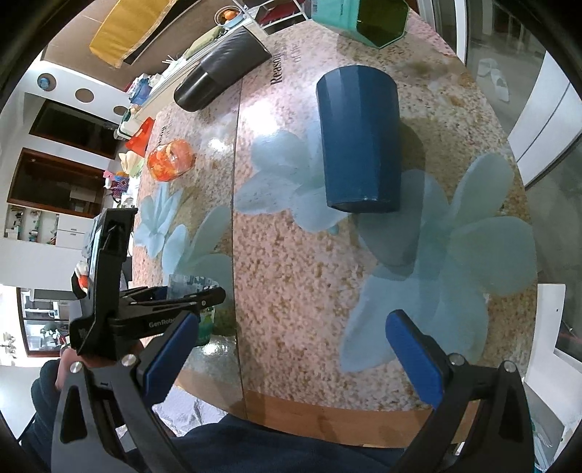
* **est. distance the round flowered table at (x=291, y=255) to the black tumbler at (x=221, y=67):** 0.313 meters
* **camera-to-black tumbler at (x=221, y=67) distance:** 0.252 meters
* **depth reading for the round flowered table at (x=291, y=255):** 0.224 meters
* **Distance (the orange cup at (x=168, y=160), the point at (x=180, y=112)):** 0.210 meters
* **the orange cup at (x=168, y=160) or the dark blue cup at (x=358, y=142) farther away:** the orange cup
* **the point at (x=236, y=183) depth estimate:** 0.269 meters
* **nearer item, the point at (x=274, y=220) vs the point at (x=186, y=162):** the point at (x=274, y=220)
